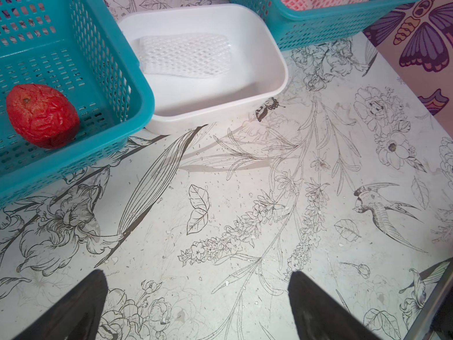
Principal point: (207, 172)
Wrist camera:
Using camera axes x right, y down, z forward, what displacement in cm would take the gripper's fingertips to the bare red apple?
-16.9, -10.6, 11.6
